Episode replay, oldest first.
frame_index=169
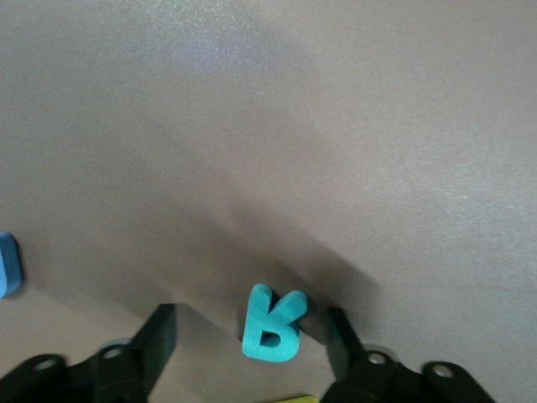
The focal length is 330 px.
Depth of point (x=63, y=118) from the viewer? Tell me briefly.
138 mm, roughly.
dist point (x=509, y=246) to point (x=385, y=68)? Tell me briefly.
Approximately 87 mm.
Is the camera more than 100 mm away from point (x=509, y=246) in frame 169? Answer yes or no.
Yes
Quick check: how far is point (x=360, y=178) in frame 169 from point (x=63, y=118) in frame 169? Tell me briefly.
Close to 127 mm.
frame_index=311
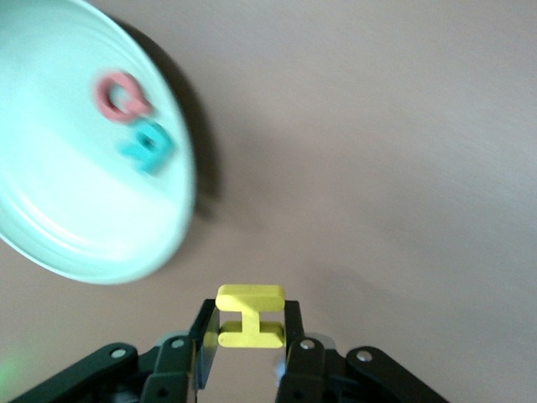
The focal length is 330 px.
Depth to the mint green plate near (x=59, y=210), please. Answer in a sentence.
It's about 261 mm away.
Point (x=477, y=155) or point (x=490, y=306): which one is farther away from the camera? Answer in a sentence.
That's point (x=490, y=306).
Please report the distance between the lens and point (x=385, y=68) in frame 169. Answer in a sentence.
The depth is 120 mm.
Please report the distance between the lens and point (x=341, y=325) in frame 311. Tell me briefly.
Roughly 254 mm from the viewpoint.
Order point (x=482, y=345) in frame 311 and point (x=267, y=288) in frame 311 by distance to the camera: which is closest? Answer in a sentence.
The closer one is point (x=267, y=288) in frame 311.
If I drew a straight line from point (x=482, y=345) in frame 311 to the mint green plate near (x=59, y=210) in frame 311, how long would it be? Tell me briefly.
About 341 mm, straight-line.
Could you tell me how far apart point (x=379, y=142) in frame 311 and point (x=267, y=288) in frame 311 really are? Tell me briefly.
Approximately 112 mm.
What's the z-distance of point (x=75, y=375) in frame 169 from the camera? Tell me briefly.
About 106 mm.
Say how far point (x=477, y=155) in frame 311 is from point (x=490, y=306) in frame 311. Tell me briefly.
Best guess: 108 mm.
